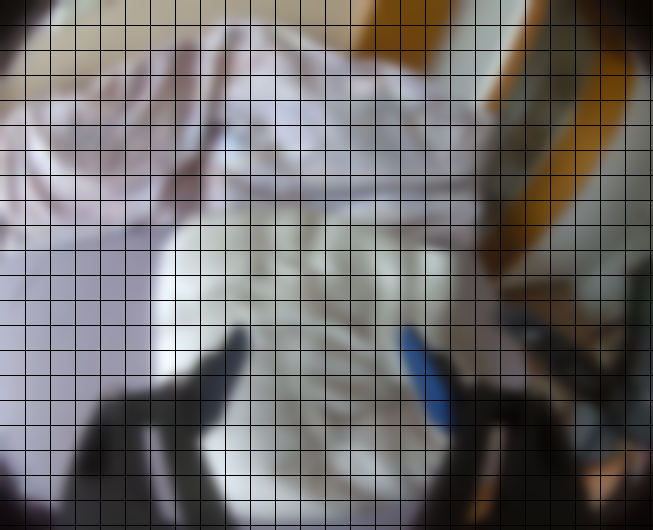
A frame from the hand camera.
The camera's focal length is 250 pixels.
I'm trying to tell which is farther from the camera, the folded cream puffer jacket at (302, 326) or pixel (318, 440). The folded cream puffer jacket at (302, 326).
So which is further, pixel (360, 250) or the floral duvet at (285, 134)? The floral duvet at (285, 134).
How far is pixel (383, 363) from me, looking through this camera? 158 millimeters.
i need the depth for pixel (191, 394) 63 millimeters.
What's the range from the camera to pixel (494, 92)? 406 millimeters.
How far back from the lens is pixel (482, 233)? 1424 millimeters.
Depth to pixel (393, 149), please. 367 millimeters.
